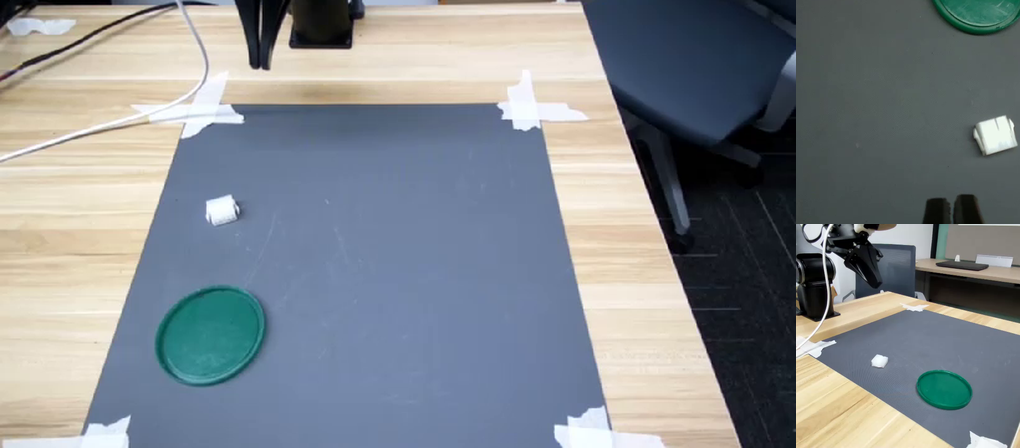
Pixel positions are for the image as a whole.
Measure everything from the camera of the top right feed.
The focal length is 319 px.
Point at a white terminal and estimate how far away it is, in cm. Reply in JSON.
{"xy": [996, 136], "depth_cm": 23.9}
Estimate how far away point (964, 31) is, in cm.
26.8
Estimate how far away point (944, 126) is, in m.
0.25
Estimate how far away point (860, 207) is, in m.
0.22
